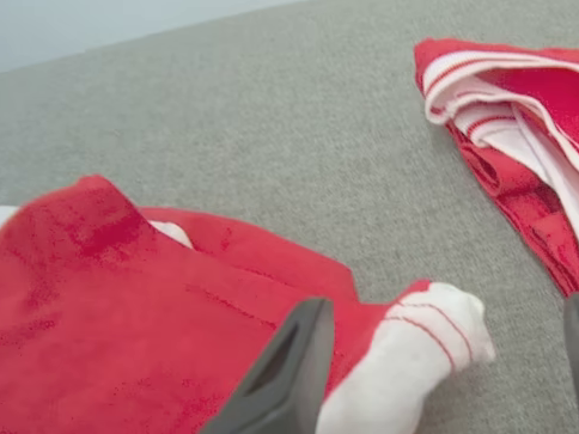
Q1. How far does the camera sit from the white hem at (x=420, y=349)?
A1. 131 millimetres

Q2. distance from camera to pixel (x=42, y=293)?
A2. 181 millimetres

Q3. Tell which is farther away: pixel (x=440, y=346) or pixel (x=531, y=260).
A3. pixel (x=531, y=260)

